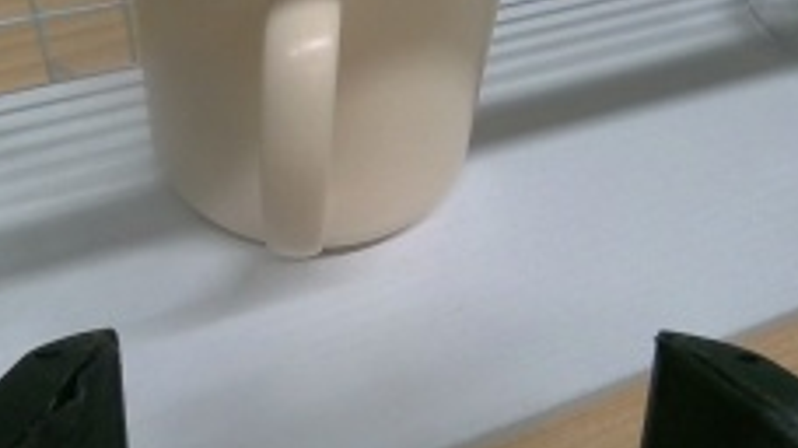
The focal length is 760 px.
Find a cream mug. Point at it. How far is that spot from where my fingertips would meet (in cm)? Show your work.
Where the fingertips would meet: at (377, 379), depth ≈ 11.2 cm
Cream mug: at (327, 75), depth ≈ 11.8 cm
Ahead = object depth - fingertip depth = 11.8 - 11.2 = 0.6 cm
Right of the fingertips ≈ -0.7 cm
Down from the fingertips ≈ -4.7 cm
Total distance = √(ahead² + right² + down²) = √(0.6² + (-0.7)² + (-4.7)²) = 4.8 cm
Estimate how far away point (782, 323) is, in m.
0.194
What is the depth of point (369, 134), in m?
0.162
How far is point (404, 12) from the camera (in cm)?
14.0
